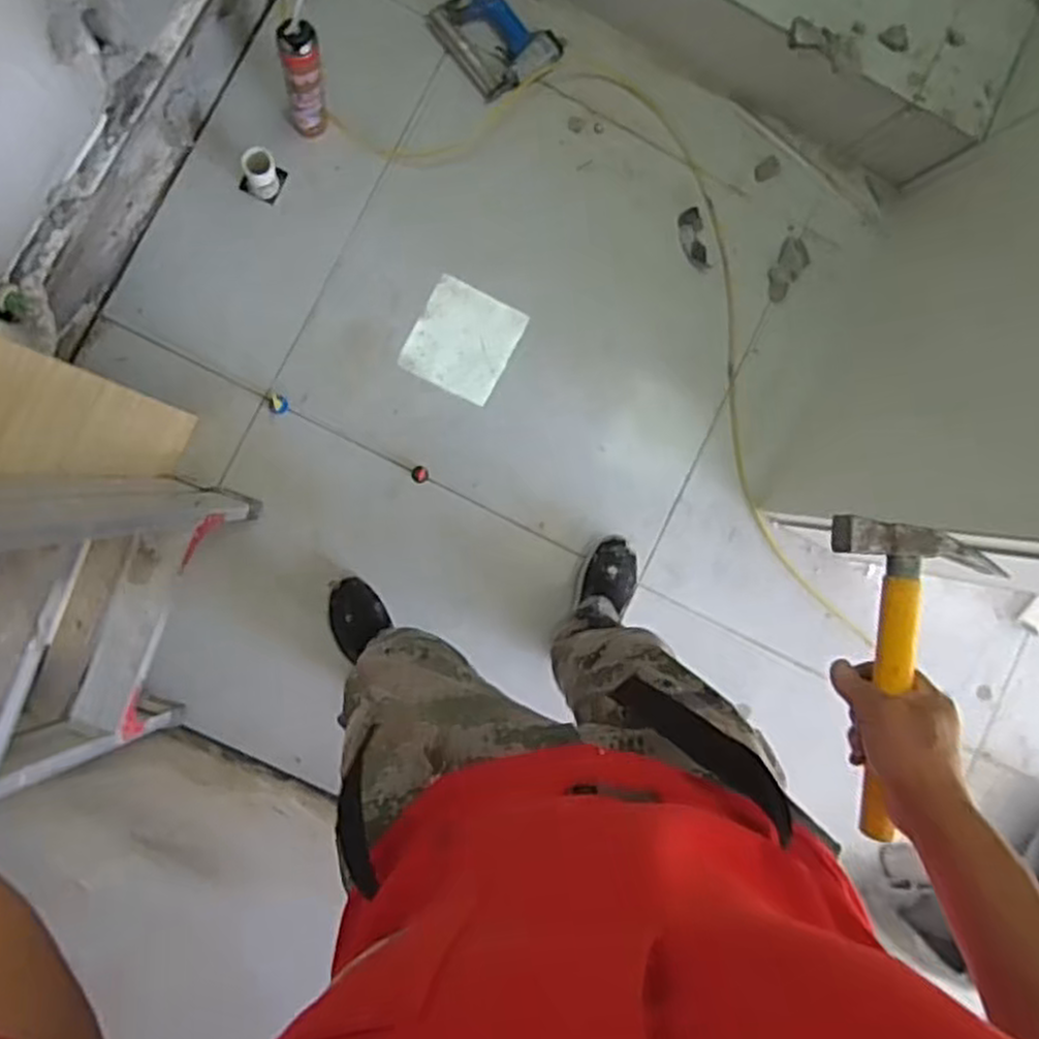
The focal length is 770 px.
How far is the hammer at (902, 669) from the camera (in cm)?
63.5
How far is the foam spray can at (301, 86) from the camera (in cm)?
128.1
